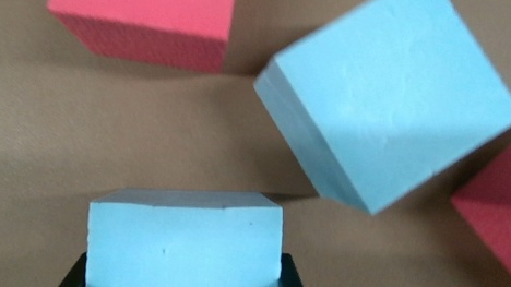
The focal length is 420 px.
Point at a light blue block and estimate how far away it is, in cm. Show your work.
Location: (387, 95)
Endpoints: (336, 21), (434, 173)
Size in the image = sqrt((434 - 336)^2 + (173 - 21)^2) = 181 px
Real size ≈ 5.7 cm
Depth = focal length * real size / size in the image = 420 * 5.7 / 181 = 13.2 cm
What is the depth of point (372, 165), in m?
0.133
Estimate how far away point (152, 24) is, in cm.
13.5
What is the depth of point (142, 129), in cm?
19.2
